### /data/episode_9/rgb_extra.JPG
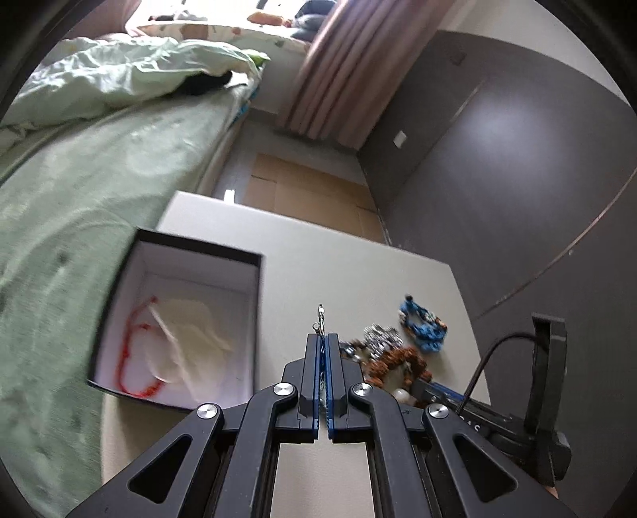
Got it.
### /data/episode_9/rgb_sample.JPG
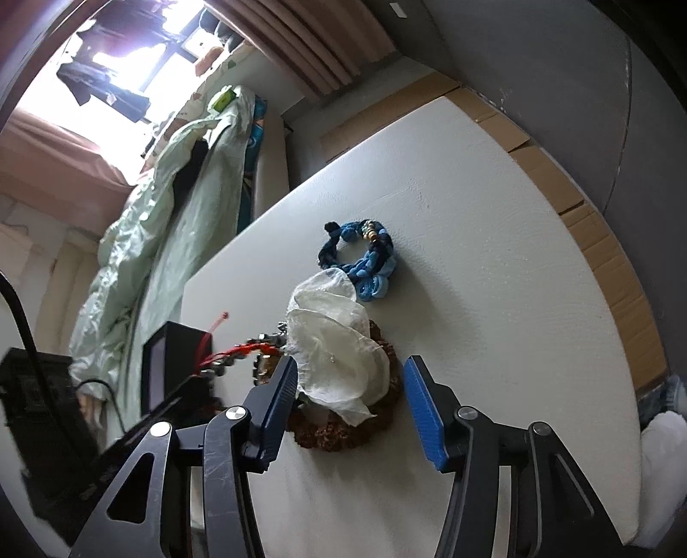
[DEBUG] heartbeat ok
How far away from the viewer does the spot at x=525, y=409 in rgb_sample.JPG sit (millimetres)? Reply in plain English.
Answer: From where the picture was taken, the spot at x=525, y=409 in rgb_sample.JPG is about 94 millimetres away.
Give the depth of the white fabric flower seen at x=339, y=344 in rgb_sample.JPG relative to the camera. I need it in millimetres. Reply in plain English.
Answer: The white fabric flower seen at x=339, y=344 in rgb_sample.JPG sits 117 millimetres from the camera.
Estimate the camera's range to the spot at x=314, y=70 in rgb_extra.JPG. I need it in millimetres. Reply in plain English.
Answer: The z-distance from the camera to the spot at x=314, y=70 in rgb_extra.JPG is 1000 millimetres.
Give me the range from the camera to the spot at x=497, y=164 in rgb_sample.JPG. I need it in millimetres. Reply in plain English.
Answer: The camera is separated from the spot at x=497, y=164 in rgb_sample.JPG by 133 millimetres.
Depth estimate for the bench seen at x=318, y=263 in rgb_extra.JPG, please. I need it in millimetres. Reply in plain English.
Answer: The bench seen at x=318, y=263 in rgb_extra.JPG appears at a camera distance of 268 millimetres.
